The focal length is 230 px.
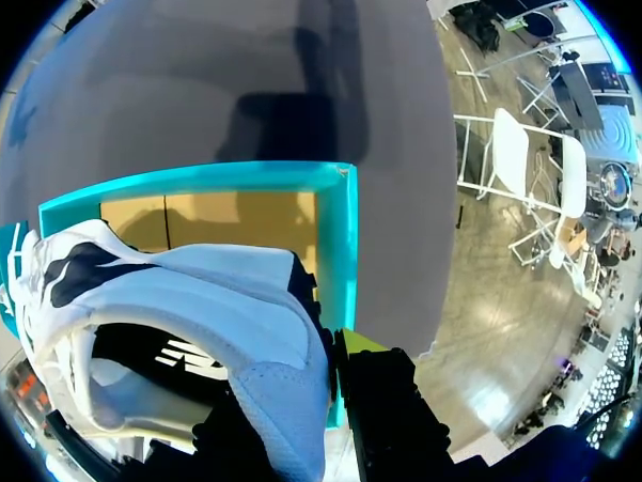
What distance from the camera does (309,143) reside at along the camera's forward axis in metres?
0.277

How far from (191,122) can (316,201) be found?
211 millimetres

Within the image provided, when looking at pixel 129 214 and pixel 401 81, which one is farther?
pixel 401 81

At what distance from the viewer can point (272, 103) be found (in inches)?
10.12

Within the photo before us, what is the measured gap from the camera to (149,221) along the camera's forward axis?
254 mm

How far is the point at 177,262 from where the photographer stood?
0.097 meters

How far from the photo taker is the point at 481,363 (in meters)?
1.663

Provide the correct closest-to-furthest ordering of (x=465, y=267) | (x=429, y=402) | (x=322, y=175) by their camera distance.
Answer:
1. (x=322, y=175)
2. (x=465, y=267)
3. (x=429, y=402)

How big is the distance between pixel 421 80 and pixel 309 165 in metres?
0.305

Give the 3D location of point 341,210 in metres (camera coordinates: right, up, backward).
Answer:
(0.016, 0.024, -0.172)

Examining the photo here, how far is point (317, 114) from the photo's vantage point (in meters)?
0.270

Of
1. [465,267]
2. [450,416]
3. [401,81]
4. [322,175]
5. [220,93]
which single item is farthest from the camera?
[450,416]

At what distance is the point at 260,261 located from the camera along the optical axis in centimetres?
11.2

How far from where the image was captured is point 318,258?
0.973 ft

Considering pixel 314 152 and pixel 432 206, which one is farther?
pixel 432 206

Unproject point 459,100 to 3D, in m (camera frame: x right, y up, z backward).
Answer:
(0.919, 0.931, -1.074)

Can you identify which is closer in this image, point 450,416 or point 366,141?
point 366,141

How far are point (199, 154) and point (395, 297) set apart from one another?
36.2 centimetres

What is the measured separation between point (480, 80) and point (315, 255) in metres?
1.900

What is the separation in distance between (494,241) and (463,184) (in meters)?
0.694

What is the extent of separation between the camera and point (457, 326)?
143.6cm

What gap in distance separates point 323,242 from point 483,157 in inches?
61.15

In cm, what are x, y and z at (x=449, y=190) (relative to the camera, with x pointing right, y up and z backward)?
(21.1, 8.3, -32.4)
